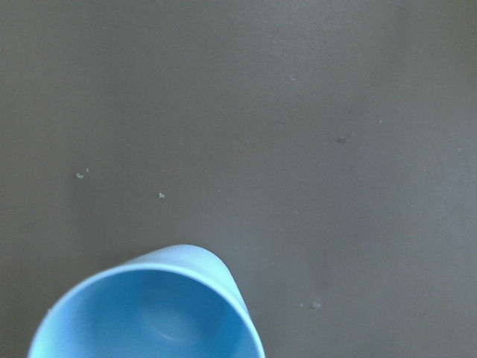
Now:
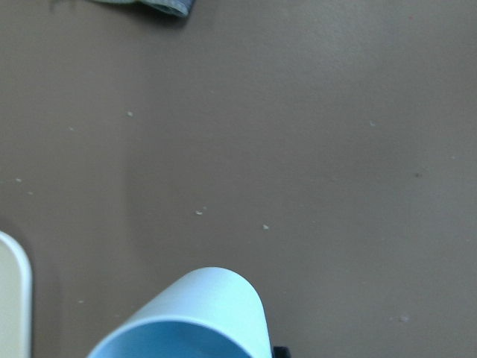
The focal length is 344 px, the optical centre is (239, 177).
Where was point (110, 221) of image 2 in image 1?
out of view
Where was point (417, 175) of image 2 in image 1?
[339, 140]
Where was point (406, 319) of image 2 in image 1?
[318, 306]
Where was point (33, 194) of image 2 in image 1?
out of view
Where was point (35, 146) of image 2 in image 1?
out of view
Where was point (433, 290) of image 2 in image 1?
[350, 273]
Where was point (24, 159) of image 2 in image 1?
out of view
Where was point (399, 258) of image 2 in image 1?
[315, 235]
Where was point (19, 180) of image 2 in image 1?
out of view
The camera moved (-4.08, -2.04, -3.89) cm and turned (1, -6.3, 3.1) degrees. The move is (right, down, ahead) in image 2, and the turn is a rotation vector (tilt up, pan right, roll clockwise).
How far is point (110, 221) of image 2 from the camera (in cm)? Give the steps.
In image 1: out of view, so can't triangulate
Estimated depth ≈ 25.7 cm
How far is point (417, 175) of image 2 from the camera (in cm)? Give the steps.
In image 1: (339, 140)
Lens distortion: small
Corrected for the turn = (339, 140) rotated by (-1, 6.3, -3.1) degrees = (379, 138)
Parallax in x = 379 − 417 = -38 px
Pixels from centre = 379 − 239 = 140 px
Depth = (focal length × move right − pixels from centre × move ahead) / parallax = (344 × (-4.08) − 140 × (-3.89)) / (-38) = (-1403.52 − (-544.6)) / (-38) = -858.92 / (-38) = 22.6 cm
